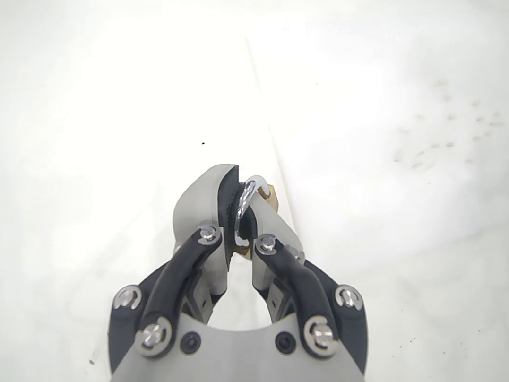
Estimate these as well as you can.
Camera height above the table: 166 millimetres
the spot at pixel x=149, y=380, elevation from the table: 109 millimetres
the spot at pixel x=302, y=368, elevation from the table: 108 millimetres
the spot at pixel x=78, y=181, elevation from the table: 0 millimetres
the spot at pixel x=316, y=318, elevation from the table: 99 millimetres
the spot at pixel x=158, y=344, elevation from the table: 105 millimetres
